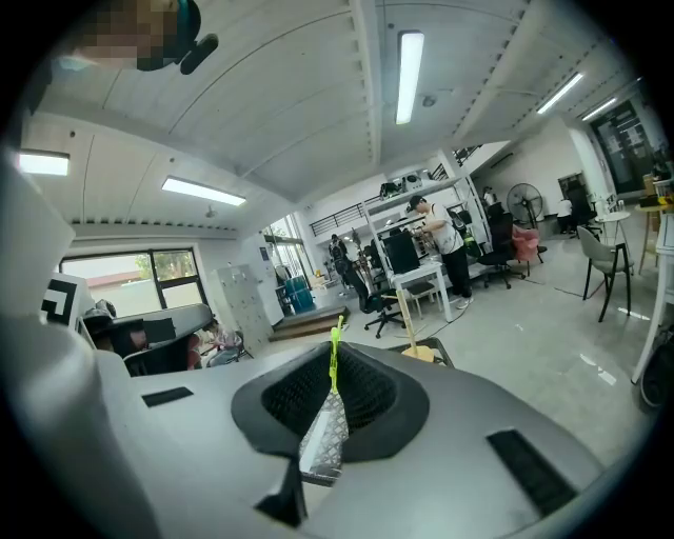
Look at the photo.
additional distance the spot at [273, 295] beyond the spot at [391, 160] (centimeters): 97
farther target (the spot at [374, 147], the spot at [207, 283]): spot at [207, 283]
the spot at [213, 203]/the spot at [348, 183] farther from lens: spot at [348, 183]
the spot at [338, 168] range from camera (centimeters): 277
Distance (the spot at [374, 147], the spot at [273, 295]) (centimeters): 377
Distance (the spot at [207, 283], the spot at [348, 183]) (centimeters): 346
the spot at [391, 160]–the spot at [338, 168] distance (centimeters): 109
